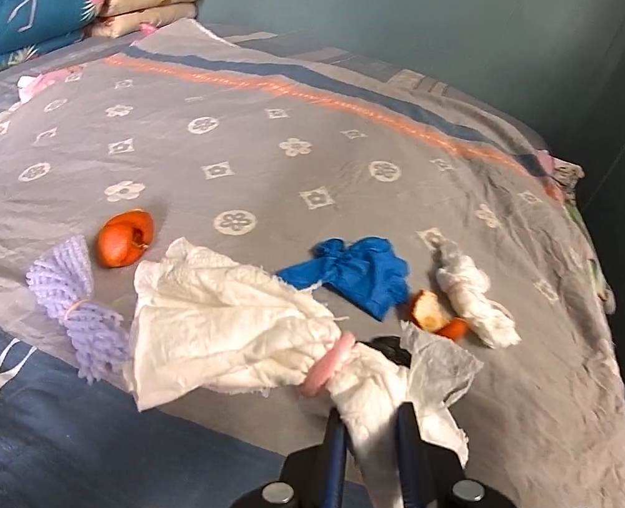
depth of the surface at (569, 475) 229 mm
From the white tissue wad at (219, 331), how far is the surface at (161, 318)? 19 mm
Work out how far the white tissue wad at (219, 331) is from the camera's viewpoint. 113 mm
